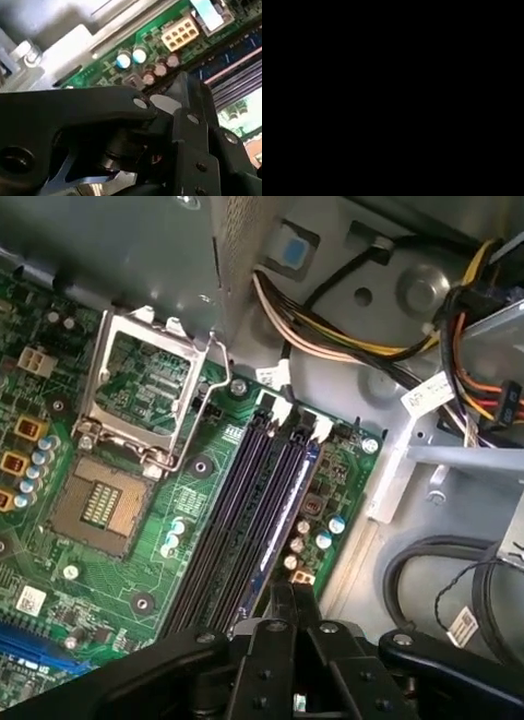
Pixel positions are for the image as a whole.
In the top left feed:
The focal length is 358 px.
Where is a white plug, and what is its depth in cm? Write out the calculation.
Pixel: (181, 32)
Endpoints: (163, 44), (196, 23)
Size in pixels = √((196 − 163)² + (44 − 23)²) = 39 px
Actual size ≈ 2.1 cm
Distance = focal length × actual size / size in pixels = 358 × 2.1 / 39 = 19.3 cm
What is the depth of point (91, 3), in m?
0.21
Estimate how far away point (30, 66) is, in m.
0.21
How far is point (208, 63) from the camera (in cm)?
19.3
